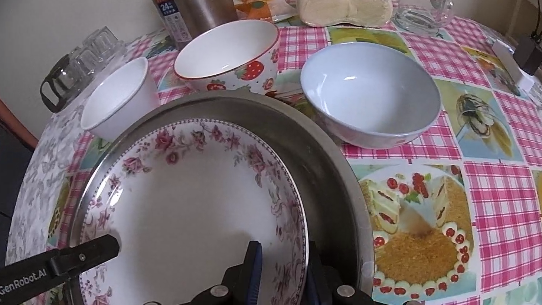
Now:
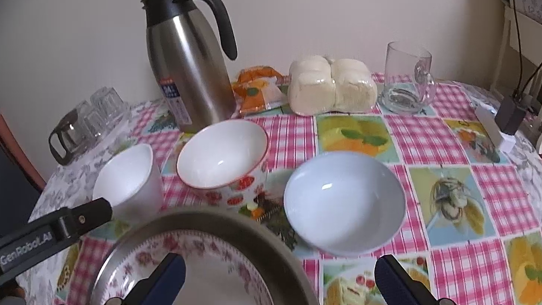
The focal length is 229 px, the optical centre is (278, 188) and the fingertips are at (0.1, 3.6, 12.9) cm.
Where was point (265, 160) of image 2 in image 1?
[275, 50]
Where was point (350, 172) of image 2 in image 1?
[374, 63]
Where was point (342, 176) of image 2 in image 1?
[366, 66]
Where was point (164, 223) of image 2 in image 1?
[158, 120]
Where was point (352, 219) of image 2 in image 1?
[380, 109]
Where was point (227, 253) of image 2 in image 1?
[233, 137]
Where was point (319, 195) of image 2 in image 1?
[340, 85]
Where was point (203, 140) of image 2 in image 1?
[204, 40]
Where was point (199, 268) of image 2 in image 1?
[199, 166]
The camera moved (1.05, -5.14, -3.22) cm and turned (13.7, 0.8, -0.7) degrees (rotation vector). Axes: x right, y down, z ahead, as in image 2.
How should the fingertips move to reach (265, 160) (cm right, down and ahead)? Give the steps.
Same point in image 1: (275, 50)
Lens distortion: too large to triangulate
Depth ≈ 23.8 cm
Right of the camera = (x - centre x) · depth / focal length = (265 - 278) · 23.8 / 229 = -1.4 cm
Down from the camera = (y - centre y) · depth / focal length = (160 - 188) · 23.8 / 229 = -2.9 cm
Offset = (right, down, depth) - fingertips = (-1.4, -2.9, 23.8) - (0.1, 3.6, 12.9) = (-1.5, -6.5, 10.9) cm
Would closing now pinch that exact spot? no
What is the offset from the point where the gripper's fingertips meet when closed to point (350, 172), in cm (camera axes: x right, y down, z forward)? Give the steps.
Same point in image 1: (374, 63)
Lens distortion: too large to triangulate
Depth ≈ 23.6 cm
Right of the camera ≈ 7.8 cm
Down from the camera ≈ -1.6 cm
Offset = (right, down, depth) - fingertips = (7.8, -1.6, 23.6) - (0.1, 3.6, 12.9) = (7.7, -5.2, 10.7) cm
Would closing now pinch that exact spot? no
